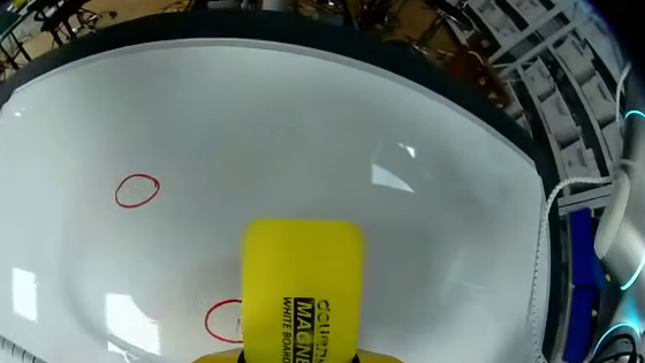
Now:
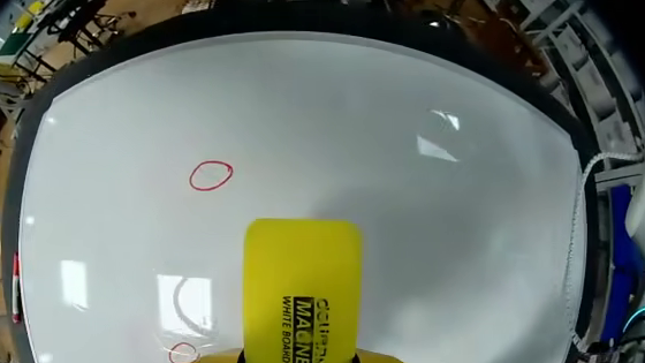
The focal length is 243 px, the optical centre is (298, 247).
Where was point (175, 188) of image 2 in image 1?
[104, 200]
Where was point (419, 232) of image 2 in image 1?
[369, 262]
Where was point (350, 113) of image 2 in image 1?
[299, 128]
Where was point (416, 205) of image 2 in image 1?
[366, 233]
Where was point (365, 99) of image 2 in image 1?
[318, 114]
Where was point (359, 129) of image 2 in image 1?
[308, 146]
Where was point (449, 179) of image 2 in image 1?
[405, 204]
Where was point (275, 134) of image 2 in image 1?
[214, 146]
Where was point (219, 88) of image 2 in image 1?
[165, 93]
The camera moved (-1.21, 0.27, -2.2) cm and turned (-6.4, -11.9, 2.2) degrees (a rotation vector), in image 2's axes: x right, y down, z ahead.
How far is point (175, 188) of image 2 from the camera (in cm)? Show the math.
In image 1: (104, 200)
Lens distortion: too large to triangulate
Depth by eye ~ 17.6 cm
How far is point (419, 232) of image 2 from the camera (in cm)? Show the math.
In image 1: (369, 262)
Lens distortion: too large to triangulate
Depth by eye ~ 17.2 cm
